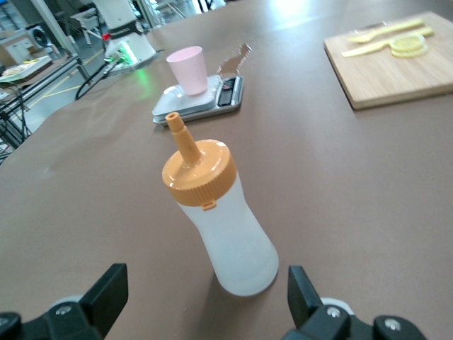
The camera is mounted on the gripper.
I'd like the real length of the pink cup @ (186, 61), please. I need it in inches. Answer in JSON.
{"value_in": 4.0}
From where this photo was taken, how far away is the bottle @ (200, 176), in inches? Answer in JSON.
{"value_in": 7.2}
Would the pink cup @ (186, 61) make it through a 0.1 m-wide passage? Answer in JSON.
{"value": true}
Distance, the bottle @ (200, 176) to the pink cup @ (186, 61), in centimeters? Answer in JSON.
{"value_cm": 43.3}
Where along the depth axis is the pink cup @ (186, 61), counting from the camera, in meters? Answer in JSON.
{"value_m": 0.548}
